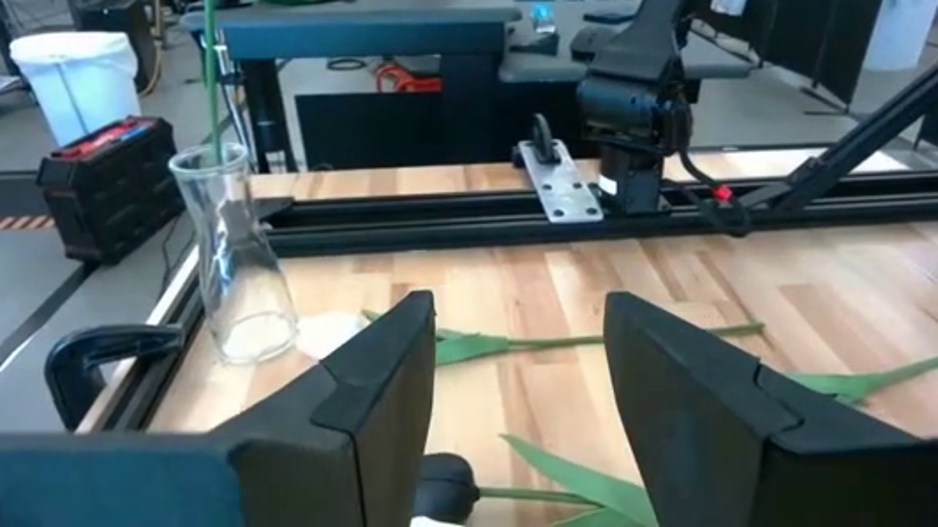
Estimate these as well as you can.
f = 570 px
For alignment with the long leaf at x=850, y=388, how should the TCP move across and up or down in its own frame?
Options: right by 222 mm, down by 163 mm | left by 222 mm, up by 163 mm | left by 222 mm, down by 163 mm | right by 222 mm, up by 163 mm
right by 222 mm, down by 163 mm
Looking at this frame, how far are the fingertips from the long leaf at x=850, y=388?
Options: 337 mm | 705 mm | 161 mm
337 mm
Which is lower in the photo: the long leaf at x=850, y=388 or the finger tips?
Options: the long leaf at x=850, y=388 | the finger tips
the long leaf at x=850, y=388
